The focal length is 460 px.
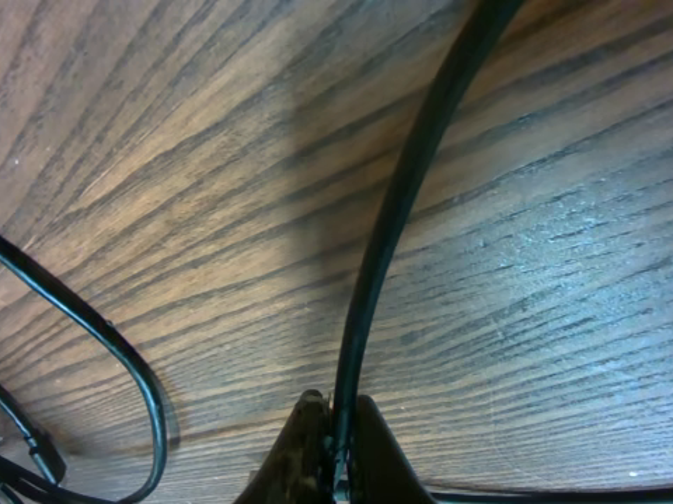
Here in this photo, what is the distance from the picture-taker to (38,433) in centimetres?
22.0

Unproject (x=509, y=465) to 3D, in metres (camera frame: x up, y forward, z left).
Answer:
(-0.063, 0.133, -0.051)

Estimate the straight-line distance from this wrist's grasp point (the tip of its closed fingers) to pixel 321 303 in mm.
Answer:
30

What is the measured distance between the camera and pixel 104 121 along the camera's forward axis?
0.327 feet

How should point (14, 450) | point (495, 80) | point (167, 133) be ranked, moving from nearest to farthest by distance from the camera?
1. point (495, 80)
2. point (167, 133)
3. point (14, 450)

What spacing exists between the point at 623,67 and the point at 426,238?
0.146 ft

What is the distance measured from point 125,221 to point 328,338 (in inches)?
2.38

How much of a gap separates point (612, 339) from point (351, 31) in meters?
0.082

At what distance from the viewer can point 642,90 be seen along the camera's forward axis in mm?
67

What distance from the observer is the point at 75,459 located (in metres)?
0.236

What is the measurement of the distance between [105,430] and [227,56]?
185mm

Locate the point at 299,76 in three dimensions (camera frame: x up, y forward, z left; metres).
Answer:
(0.031, 0.081, 0.007)

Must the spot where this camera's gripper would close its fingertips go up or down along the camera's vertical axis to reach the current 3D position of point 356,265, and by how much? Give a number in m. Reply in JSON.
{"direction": "up", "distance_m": 0.031}

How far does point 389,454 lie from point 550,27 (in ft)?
0.220

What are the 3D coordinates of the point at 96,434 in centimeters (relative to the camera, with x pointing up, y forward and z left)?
(-8.3, 20.8, 10.9)

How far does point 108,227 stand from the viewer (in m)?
0.120

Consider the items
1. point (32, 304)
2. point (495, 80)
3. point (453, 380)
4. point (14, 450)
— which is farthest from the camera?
point (14, 450)

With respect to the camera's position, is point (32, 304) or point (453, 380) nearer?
point (453, 380)

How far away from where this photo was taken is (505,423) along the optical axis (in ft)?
0.400

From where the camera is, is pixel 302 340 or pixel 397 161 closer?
pixel 397 161

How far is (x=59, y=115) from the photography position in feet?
0.336

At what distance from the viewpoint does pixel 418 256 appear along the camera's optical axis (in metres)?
0.097

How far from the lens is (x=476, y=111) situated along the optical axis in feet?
0.248

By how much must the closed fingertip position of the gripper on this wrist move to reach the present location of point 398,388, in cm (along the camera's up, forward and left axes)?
(-0.4, 3.1, -1.5)

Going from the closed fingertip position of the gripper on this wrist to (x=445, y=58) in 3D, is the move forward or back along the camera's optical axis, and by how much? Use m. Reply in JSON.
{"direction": "back", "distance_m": 0.023}

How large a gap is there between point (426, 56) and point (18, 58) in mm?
85
